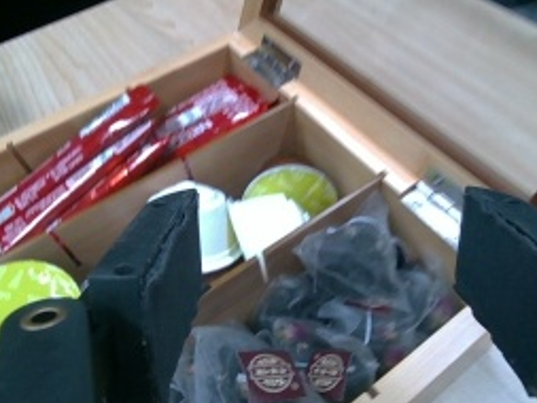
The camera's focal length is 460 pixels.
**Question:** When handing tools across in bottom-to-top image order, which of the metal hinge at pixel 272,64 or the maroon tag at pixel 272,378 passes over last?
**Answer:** The metal hinge

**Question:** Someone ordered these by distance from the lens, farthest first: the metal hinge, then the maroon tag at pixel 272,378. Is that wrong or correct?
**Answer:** Correct

